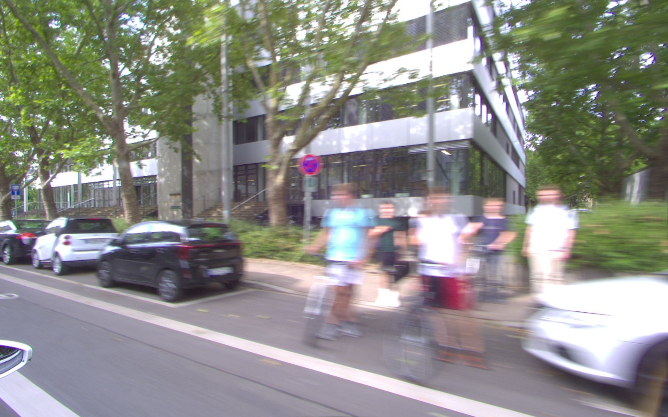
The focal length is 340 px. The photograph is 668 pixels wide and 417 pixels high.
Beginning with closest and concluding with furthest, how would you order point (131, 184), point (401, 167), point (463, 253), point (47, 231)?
1. point (463, 253)
2. point (47, 231)
3. point (131, 184)
4. point (401, 167)

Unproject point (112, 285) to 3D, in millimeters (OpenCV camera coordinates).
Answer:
(-4916, 1500, 7551)

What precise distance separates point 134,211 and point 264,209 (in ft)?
24.2

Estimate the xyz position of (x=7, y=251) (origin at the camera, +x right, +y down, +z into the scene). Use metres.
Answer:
(-10.80, 1.17, 11.27)

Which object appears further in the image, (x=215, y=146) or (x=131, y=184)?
(x=215, y=146)

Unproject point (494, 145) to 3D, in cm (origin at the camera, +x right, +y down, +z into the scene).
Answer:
(1246, -518, 2651)

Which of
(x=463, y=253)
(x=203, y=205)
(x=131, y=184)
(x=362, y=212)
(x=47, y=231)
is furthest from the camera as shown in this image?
(x=203, y=205)

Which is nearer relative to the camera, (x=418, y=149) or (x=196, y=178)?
(x=418, y=149)

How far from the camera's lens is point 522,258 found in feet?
22.0

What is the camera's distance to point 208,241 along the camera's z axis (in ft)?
21.5

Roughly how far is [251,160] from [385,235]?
24281 millimetres

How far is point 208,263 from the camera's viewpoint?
21.4 feet

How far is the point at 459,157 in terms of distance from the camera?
20.8 m

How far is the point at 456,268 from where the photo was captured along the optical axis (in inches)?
146

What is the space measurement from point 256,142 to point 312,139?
60.6 feet

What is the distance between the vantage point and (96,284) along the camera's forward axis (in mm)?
7753

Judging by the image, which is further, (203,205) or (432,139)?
(203,205)

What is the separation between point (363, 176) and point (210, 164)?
46.0 feet

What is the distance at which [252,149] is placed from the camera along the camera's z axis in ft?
93.5

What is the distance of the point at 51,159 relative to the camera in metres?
19.7

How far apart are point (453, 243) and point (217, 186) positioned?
23.5m

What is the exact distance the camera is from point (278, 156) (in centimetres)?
1124

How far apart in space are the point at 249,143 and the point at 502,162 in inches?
885
